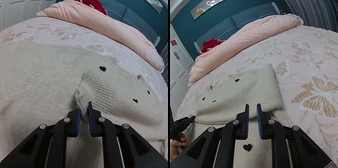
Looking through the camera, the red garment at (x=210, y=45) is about 38.6 inches away.
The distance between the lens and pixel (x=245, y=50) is 28.4 inches.
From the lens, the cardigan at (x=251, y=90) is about 9.3 inches away.
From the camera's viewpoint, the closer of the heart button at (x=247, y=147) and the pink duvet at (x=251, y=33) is the heart button.
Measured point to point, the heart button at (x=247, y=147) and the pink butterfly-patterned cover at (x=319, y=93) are 8.3 inches apart.
